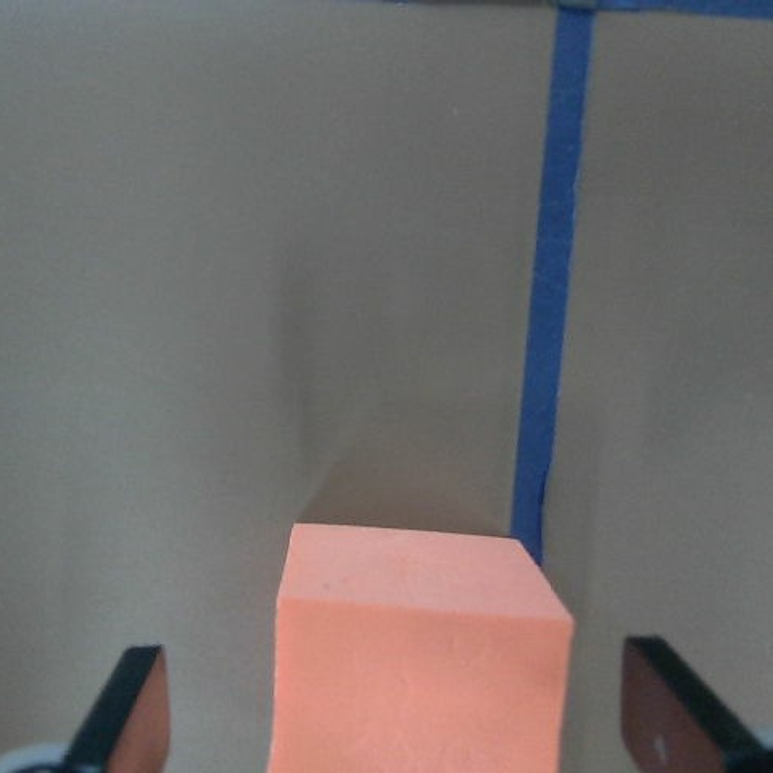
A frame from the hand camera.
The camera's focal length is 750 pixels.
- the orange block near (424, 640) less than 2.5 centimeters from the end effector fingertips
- Yes.
